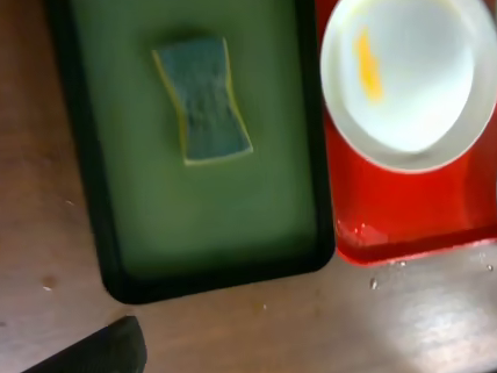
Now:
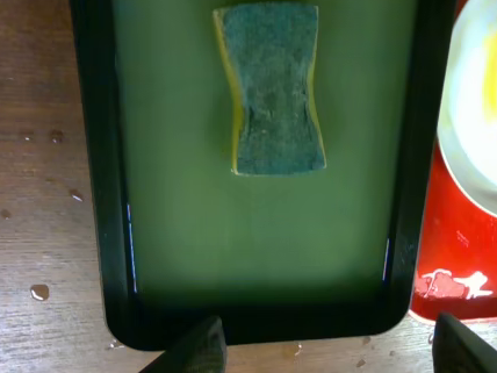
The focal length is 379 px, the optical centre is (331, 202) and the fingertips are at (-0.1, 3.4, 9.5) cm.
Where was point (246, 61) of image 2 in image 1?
[181, 82]
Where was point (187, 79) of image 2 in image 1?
[142, 101]
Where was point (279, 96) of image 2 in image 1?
[207, 103]
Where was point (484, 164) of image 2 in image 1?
[381, 134]
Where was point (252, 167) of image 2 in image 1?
[197, 155]
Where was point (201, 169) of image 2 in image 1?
[161, 162]
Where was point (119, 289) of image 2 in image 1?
[111, 269]
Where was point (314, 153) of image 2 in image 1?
[239, 138]
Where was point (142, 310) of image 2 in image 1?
[130, 284]
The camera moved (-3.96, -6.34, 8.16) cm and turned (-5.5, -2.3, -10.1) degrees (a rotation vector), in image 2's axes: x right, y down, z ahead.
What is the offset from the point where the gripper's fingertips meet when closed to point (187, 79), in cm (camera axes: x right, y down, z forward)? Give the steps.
Match in image 1: (142, 101)
Lens distortion: small
Corrected for the turn = (142, 101) rotated by (5.5, 2.3, 10.1) degrees = (178, 32)
Disparity in y = 32 - 79 = -47 px
Pixels from centre = 32 - 202 = -170 px
Depth = (focal length × move down - pixels from centre × move ahead) / disparity = (379 × (-6.34) - (-170) × 8.16) / (-47) = (-2402.86 - (-1387.2)) / (-47) = -1015.66 / (-47) = 21.6 cm
Right of the camera = (x - centre x) × depth / focal length = (187 - 331) × 21.6 / 379 = -8.2 cm
Down from the camera = (y - centre y) × depth / focal length = (79 - 202) × 21.6 / 379 = -7.0 cm
Offset = (right, down, depth) - fingertips = (-8.2, -7.0, 21.6) - (-0.1, 3.4, 9.5) = (-8.1, -10.4, 12.1) cm
Between the fingers? no
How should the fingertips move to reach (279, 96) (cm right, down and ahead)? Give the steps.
Match in image 1: (207, 103)
Lens distortion: small
Corrected for the turn = (207, 103) rotated by (5.5, 2.3, 10.1) degrees = (243, 45)
Disparity in y = 45 - 96 = -51 px
Pixels from centre = 45 - 202 = -157 px
Depth = (focal length × move down - pixels from centre × move ahead) / disparity = (379 × (-6.34) - (-157) × 8.16) / (-51) = (-2402.86 - (-1281.12)) / (-51) = -1121.74 / (-51) = 22.0 cm
Right of the camera = (x - centre x) × depth / focal length = (279 - 331) × 22.0 / 379 = -3.0 cm
Down from the camera = (y - centre y) × depth / focal length = (96 - 202) × 22.0 / 379 = -6.2 cm
Offset = (right, down, depth) - fingertips = (-3.0, -6.2, 22.0) - (-0.1, 3.4, 9.5) = (-2.9, -9.6, 12.5) cm
Between the fingers? no
